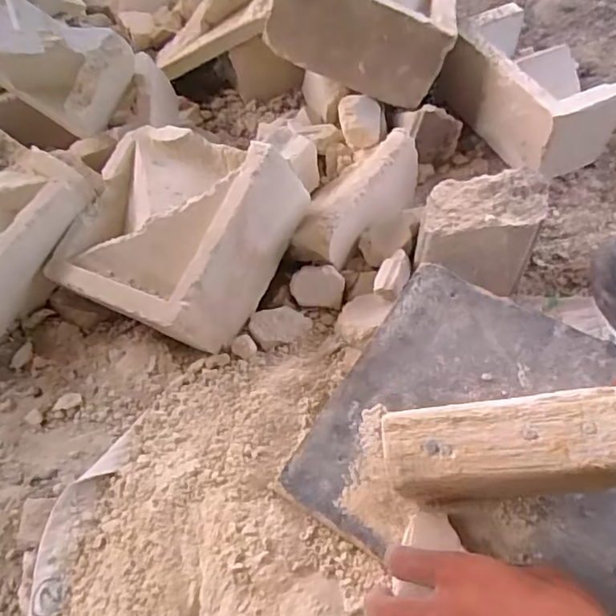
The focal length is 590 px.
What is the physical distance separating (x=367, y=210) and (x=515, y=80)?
224 millimetres

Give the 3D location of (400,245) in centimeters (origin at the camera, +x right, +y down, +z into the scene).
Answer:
(9.6, -6.5, 61.6)

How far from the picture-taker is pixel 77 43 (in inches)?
24.09

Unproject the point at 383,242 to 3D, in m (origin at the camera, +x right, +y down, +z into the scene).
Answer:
(0.079, -0.068, 0.616)

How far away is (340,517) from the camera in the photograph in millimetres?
440

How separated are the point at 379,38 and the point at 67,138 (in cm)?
39.2

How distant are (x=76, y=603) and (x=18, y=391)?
230 millimetres

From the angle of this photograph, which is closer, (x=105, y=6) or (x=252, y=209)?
(x=252, y=209)

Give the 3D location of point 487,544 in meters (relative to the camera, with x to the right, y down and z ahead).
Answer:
(0.127, 0.167, 0.420)

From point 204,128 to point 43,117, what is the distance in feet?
0.661

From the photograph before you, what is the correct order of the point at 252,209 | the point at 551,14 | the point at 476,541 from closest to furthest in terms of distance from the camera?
the point at 476,541 → the point at 252,209 → the point at 551,14

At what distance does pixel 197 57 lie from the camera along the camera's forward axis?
77.7cm

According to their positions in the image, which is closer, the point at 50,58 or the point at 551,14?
the point at 50,58

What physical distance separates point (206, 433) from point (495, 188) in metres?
0.352

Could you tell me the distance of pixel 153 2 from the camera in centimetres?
89.8

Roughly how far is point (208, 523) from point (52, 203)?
352mm

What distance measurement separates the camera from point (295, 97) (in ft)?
2.722

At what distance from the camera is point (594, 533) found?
417 millimetres

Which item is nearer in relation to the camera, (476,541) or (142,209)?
(476,541)

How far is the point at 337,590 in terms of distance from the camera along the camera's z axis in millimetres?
416

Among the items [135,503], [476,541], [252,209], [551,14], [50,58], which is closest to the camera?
[476,541]

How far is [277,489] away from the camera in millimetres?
461

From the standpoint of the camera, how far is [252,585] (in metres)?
0.408
